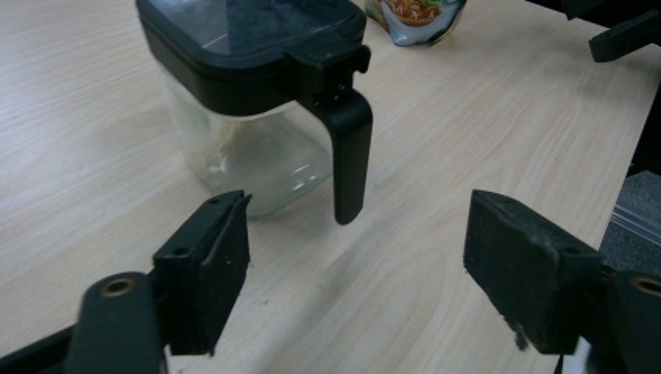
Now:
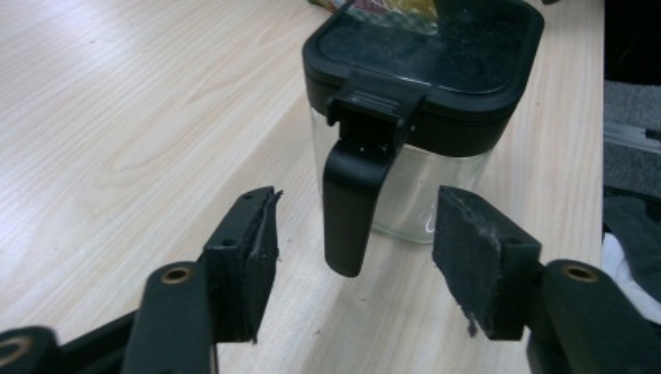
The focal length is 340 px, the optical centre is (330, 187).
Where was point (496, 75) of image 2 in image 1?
moved
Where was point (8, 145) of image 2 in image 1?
[61, 66]
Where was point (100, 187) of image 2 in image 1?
[123, 121]
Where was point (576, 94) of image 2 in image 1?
[599, 160]
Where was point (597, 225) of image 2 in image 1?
hidden
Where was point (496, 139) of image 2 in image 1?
moved
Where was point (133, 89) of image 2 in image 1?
hidden
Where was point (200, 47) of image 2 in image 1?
hidden
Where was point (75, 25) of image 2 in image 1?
out of view
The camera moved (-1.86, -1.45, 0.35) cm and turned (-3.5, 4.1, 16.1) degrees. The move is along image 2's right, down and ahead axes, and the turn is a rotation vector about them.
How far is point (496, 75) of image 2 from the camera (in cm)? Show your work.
In image 1: it moved, so can't triangulate
Depth: about 10.3 cm
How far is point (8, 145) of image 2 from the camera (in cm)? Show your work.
In image 1: (61, 66)
Lens distortion: small
Corrected for the turn = (61, 66) rotated by (3.5, -4.1, -16.1) degrees = (-15, 124)
Shift in x = -15 - 8 = -23 px
Pixels from centre = -15 - 330 = -345 px
Depth = (focal length * move right - pixels from centre * move ahead) / shift = (340 * (-1.86) - (-345) * 0.35) / (-23) = (-632.4 - (-120.75)) / (-23) = -511.65 / (-23) = 22.2 cm
